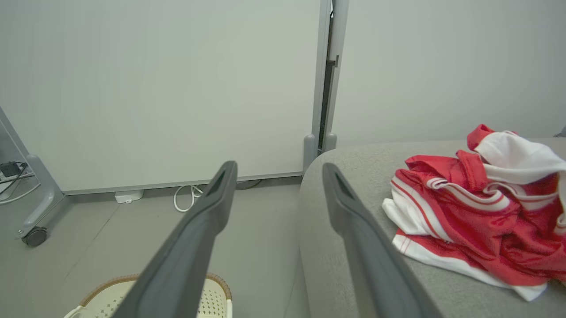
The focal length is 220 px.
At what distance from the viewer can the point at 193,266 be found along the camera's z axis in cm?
6.2

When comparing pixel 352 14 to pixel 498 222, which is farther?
pixel 352 14

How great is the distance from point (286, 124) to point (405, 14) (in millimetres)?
467

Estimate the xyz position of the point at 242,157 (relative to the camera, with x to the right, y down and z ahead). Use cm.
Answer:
(-13.8, -0.2, 79.0)

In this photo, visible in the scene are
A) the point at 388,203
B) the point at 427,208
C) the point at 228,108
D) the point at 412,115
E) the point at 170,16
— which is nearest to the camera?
the point at 427,208

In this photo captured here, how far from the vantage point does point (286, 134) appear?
762 millimetres

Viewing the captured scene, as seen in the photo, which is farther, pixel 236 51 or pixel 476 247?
pixel 236 51

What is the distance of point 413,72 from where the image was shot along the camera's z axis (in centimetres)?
67.9

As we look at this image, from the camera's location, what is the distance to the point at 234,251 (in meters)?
0.655

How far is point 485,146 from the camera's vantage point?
0.252m

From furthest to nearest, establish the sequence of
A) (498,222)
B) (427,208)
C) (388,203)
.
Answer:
(388,203) → (427,208) → (498,222)

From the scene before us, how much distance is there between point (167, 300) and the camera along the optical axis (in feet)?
0.170

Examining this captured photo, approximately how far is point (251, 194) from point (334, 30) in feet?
2.087

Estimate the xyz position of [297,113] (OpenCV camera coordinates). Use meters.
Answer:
(0.056, -0.150, 0.725)

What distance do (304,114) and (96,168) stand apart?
750mm

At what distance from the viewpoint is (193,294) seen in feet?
0.205

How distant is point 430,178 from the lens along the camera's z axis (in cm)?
26.3

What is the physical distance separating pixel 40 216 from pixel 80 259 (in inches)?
9.34

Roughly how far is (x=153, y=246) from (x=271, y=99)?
595mm

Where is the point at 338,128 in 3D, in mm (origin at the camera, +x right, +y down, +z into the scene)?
(211, -107, 779)

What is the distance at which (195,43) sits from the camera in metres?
0.579

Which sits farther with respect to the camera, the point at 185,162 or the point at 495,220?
the point at 185,162

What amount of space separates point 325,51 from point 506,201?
0.567 m
